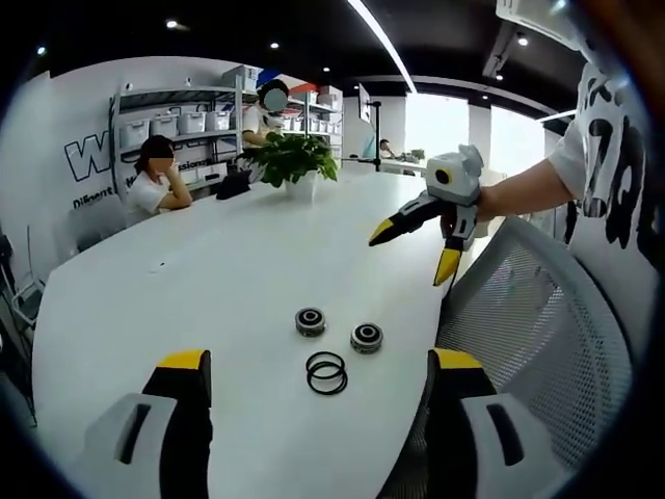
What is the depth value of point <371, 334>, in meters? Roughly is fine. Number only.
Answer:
0.26
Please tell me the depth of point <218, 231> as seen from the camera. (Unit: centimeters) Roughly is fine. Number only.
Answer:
64
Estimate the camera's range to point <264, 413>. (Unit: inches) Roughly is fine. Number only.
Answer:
7
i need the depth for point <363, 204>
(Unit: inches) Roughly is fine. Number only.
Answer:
34
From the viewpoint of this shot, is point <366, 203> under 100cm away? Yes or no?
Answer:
yes
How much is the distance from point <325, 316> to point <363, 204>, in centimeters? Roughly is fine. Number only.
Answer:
63
